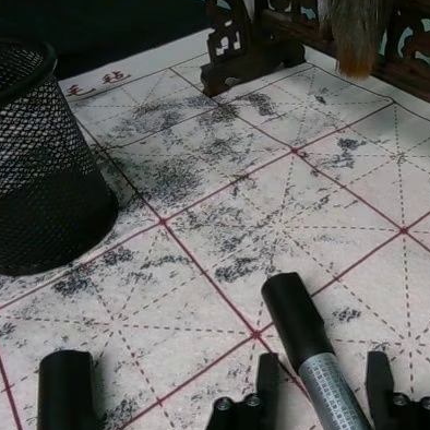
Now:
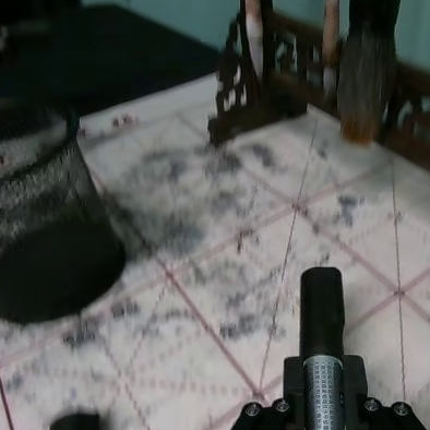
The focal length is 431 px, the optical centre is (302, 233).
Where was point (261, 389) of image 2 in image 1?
[259, 330]
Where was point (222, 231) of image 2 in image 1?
[217, 178]
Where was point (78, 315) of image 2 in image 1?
[69, 266]
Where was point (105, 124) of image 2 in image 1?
[96, 82]
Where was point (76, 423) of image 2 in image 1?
[66, 364]
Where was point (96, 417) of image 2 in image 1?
[87, 357]
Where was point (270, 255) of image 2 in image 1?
[267, 199]
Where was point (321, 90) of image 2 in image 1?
[316, 22]
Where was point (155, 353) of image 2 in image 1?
[149, 297]
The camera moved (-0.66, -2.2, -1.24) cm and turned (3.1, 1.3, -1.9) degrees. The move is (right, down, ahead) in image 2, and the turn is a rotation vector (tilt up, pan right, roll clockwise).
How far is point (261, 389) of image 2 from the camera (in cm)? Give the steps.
Match in image 1: (259, 330)
Lens distortion: small
With the camera's turn undone = (259, 330) rotated by (-3.1, -1.3, 1.9) degrees = (245, 353)
Shift in y = 353 - 389 = -36 px
Pixels from centre = 353 - 233 = 120 px
Depth = (focal length * move down - pixels from centre * move ahead) / shift = (431 * (-2.2) - 120 * (-1.24)) / (-36) = (-948.2 - (-148.8)) / (-36) = -799.4 / (-36) = 22.2 cm
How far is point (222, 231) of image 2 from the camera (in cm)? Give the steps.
Match in image 1: (217, 178)
Lens distortion: small
With the camera's turn undone = (217, 178) rotated by (-3.1, -1.3, 1.9) degrees = (209, 198)
Shift in y = 198 - 231 = -33 px
Pixels from centre = 198 - 233 = -35 px
Depth = (focal length * move down - pixels from centre * move ahead) / shift = (431 * (-2.2) - (-35) * (-1.24)) / (-33) = (-948.2 - 43.4) / (-33) = -991.6 / (-33) = 30.0 cm
